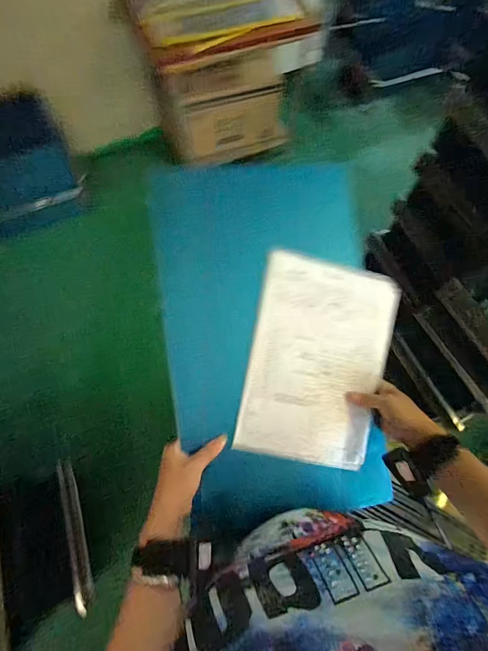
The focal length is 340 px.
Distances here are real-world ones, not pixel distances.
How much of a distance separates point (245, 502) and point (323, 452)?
141mm

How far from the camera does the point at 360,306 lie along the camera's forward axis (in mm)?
565

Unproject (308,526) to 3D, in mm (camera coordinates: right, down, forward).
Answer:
(76, 238, 399)

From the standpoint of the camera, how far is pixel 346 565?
252 mm

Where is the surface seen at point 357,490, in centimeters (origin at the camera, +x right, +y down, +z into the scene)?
(18.2, 26.4, 53.9)

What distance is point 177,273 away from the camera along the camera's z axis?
1.574 m

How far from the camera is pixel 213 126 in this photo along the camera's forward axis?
1.698 metres

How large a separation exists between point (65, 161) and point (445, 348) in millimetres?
1725

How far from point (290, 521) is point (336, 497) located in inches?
5.69

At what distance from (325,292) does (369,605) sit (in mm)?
404

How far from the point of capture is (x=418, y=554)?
0.252 meters

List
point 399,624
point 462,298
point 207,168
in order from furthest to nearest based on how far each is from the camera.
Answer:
point 207,168, point 462,298, point 399,624

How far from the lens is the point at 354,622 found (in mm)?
220

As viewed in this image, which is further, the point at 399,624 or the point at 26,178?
the point at 26,178

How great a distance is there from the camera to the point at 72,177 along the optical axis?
1.539 metres

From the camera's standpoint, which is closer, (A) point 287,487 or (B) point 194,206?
(A) point 287,487

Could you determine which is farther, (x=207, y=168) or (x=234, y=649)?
(x=207, y=168)

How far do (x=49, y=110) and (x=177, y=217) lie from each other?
667 mm

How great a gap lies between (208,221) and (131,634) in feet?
5.454

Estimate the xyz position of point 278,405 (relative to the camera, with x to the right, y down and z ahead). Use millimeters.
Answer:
(53, 122, 518)

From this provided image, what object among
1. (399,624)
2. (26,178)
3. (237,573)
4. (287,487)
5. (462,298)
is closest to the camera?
(399,624)

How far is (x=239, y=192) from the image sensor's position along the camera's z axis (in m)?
1.832

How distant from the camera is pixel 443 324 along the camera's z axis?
1.111 m
